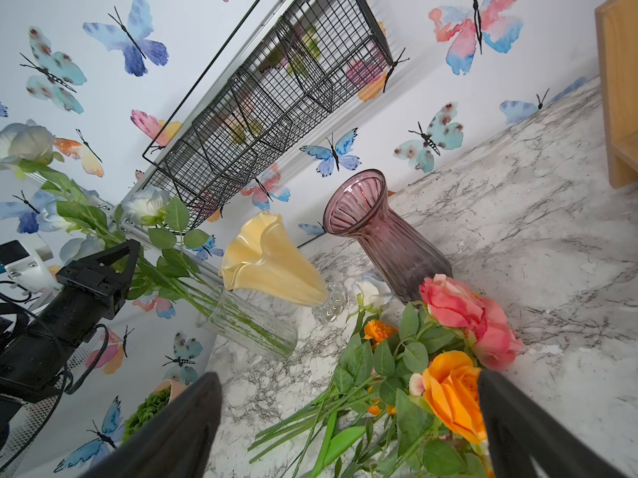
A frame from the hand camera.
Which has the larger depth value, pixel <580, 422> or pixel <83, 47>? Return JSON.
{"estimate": "pixel <83, 47>"}
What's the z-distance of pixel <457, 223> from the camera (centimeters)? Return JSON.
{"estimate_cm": 46.5}
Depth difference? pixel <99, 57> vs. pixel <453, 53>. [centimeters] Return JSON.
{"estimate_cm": 8.6}
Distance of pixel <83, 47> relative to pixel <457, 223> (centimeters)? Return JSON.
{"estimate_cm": 74.7}
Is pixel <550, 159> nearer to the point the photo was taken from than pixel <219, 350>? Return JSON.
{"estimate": true}
